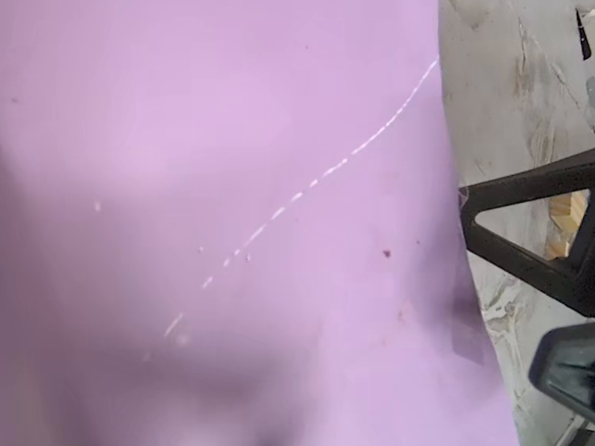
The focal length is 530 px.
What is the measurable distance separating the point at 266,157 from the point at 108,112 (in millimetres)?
35

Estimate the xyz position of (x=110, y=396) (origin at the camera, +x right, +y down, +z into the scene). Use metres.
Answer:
(-0.033, 0.029, 0.089)

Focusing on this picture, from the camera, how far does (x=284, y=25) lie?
109 mm

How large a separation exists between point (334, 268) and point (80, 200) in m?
0.06

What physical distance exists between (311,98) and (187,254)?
44mm

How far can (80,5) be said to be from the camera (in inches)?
3.15

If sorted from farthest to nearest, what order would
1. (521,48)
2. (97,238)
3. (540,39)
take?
(540,39) > (521,48) > (97,238)

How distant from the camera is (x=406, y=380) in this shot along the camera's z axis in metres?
0.15

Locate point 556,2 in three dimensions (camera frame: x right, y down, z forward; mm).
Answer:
(223, -186, 540)

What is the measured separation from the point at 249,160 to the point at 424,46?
0.07 m

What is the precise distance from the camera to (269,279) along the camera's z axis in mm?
111

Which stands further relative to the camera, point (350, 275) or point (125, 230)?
point (350, 275)

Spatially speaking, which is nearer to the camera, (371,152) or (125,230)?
(125,230)

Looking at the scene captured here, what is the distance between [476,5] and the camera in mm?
408

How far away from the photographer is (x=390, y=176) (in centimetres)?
14.3

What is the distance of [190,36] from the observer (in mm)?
93

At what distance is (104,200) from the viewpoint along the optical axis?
85 millimetres

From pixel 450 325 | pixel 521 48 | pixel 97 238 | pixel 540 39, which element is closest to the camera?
pixel 97 238

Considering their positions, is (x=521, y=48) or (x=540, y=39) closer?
(x=521, y=48)

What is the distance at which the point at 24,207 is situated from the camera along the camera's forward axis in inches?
3.13

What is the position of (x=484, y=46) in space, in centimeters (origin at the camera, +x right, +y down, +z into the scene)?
(12.6, -11.7, 41.4)

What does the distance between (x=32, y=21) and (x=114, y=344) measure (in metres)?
0.05

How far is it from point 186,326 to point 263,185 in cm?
3.1
